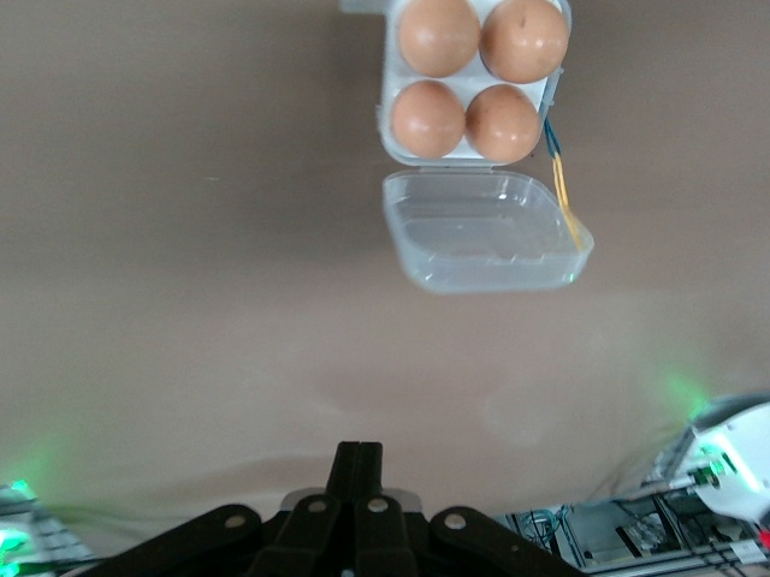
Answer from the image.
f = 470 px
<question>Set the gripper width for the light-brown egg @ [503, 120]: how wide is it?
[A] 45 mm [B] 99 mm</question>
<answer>[A]</answer>
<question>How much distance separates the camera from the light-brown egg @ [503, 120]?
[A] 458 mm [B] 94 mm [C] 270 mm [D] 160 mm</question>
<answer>[C]</answer>
